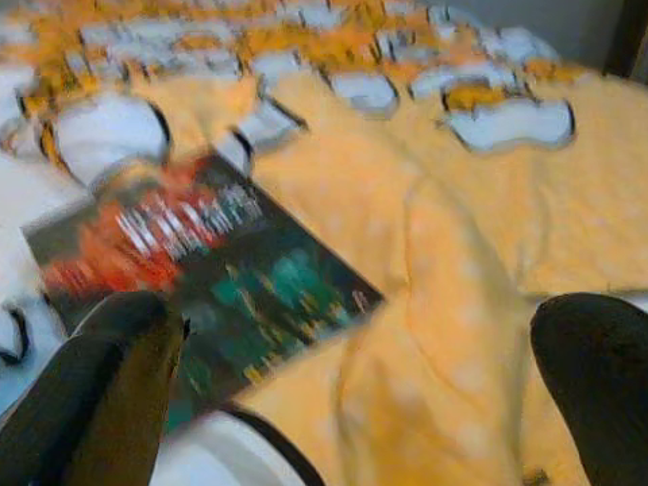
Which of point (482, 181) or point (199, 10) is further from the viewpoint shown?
point (199, 10)

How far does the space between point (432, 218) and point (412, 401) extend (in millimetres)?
107

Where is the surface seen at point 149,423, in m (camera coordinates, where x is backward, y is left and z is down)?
(-0.082, 0.027, 0.028)

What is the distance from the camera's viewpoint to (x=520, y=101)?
553 millimetres

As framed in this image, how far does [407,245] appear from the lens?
28.0 centimetres

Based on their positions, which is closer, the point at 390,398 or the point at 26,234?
the point at 390,398

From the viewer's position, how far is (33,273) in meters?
0.336

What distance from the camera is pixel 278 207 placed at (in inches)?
13.00

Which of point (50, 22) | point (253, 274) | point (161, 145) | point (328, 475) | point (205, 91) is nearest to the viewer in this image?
point (328, 475)

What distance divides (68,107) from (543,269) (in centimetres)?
38.7

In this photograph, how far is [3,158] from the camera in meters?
0.497

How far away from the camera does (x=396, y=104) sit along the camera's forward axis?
1.853ft

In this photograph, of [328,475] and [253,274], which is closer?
[328,475]

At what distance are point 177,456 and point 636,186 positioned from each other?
37.8 cm

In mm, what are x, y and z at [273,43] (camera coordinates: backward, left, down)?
(-790, 73, -283)

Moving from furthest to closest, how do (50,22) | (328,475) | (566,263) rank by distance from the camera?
(50,22) > (566,263) > (328,475)

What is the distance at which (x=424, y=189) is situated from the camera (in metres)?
0.306

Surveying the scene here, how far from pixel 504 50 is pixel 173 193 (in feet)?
1.759

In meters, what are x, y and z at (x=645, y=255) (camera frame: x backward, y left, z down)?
(-0.343, -0.202, 0.008)

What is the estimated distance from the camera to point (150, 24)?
898 mm

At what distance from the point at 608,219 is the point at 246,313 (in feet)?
0.861

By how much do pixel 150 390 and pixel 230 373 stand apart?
16.4 cm

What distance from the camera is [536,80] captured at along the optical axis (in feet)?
2.039
